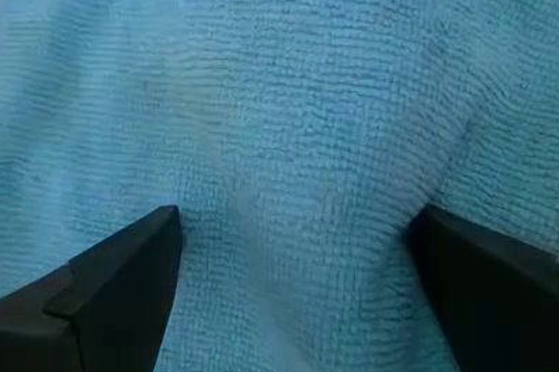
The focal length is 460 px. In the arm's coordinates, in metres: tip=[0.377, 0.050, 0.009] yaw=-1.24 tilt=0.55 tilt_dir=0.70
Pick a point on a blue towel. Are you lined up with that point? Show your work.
Blue towel: at (292, 65)
Spot straight below the gripper: (296, 234)
Offset right in the picture: about 0.001 m
Offset up in the picture: about 0.040 m
Picture right, in the arm's axes = (cos(yaw), sin(yaw)) = (cos(-1.24), sin(-1.24)) = (0.325, -0.946)
Picture up, in the arm's axes = (-sin(yaw), cos(yaw)) = (0.946, 0.325)
Move = offset right * picture right + offset up * picture up = 0.001 * (0.325, -0.946) + 0.040 * (0.946, 0.325) = (0.038, 0.012) m
Goal = tip + move = (0.377, 0.050) + (0.038, 0.012) = (0.415, 0.062) m
Length of the move = sqrt(0.038^2 + 0.012^2) = 0.040 m
Lined up (within 0.02 m)? 0.040 >= 0.02, so no
